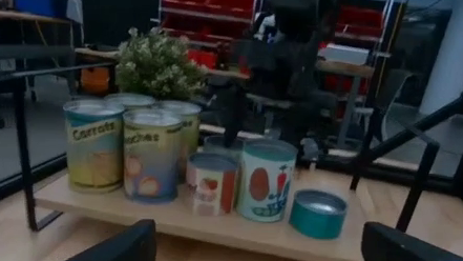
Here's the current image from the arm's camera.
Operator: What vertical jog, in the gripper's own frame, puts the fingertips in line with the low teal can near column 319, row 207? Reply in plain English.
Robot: The TCP, moving up or down in the gripper's frame to center on the low teal can near column 319, row 207, needs to go 10.5 centimetres down.
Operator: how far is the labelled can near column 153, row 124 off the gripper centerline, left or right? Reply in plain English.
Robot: I need to move sideways to line up with the labelled can near column 153, row 124, and the move is 10.2 centimetres to the left.
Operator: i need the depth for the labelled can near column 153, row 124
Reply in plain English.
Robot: From the lens, the labelled can near column 153, row 124 is about 37.1 centimetres away.
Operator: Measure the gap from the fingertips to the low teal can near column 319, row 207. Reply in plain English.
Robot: The gap between the jaw tips and the low teal can near column 319, row 207 is about 29.0 centimetres.
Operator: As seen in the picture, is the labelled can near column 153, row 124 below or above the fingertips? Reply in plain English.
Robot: In the picture, the labelled can near column 153, row 124 is above the fingertips.
